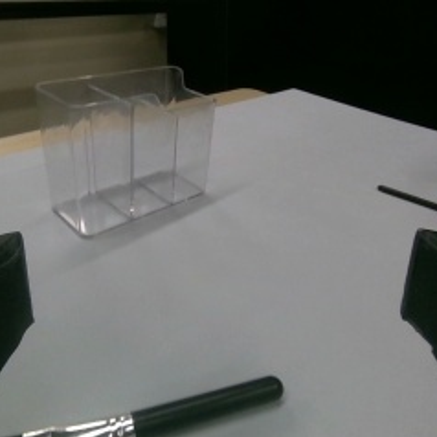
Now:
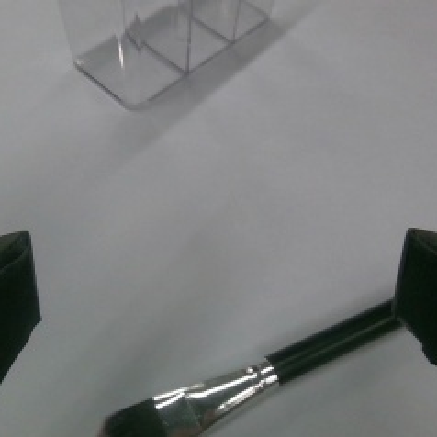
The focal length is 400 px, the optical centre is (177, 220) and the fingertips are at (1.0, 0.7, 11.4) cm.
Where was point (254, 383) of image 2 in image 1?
[111, 433]
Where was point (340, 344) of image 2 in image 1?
[199, 408]
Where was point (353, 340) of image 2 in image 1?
[216, 408]
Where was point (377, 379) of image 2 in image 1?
out of view
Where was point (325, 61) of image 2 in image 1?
[241, 220]
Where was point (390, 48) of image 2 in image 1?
[293, 217]
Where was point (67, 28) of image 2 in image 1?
[50, 184]
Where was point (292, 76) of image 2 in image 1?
[213, 227]
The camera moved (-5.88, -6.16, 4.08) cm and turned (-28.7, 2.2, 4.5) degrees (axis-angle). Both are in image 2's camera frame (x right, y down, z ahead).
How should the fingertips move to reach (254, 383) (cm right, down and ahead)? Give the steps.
Same point in image 1: (111, 433)
Lens distortion: small
Without the rotation = (111, 433) rotated by (28.7, -2.2, -4.5) degrees = (111, 220)
Shift in y = 220 - 383 = -163 px
Pixels from centre = 220 - 220 = 0 px
Depth = (focal length * move down - pixels from centre * move ahead) / shift = (400 * (-6.16) - 0 * 4.08) / (-163) = (-2464 - 0) / (-163) = -2464 / (-163) = 15.1 cm
Right of the camera = (x - centre x) * depth / focal length = (254 - 177) * 15.1 / 400 = 2.9 cm
Down from the camera = (y - centre y) * depth / focal length = (383 - 220) * 15.1 / 400 = 6.2 cm
From the fingertips = (right, down, depth) - fingertips = (2.9, 6.2, 15.1) - (1.0, 0.7, 11.4) = (1.9, 5.5, 3.7) cm
Between the fingers? no
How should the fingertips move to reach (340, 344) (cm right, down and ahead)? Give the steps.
Same point in image 1: (199, 408)
Lens distortion: small
Without the rotation = (199, 408) rotated by (28.7, -2.2, -4.5) degrees = (188, 194)
Shift in x = 188 - 340 = -152 px
Pixels from centre = 188 - 177 = 11 px
Depth = (focal length * move right - pixels from centre * move ahead) / shift = (400 * (-5.88) - 11 * 4.08) / (-152) = (-2352 - 44.88) / (-152) = -2396.88 / (-152) = 15.8 cm
Right of the camera = (x - centre x) * depth / focal length = (340 - 177) * 15.8 / 400 = 6.4 cm
Down from the camera = (y - centre y) * depth / focal length = (344 - 220) * 15.8 / 400 = 4.9 cm
From the fingertips = (right, down, depth) - fingertips = (6.4, 4.9, 15.8) - (1.0, 0.7, 11.4) = (5.4, 4.2, 4.4) cm
Between the fingers? no
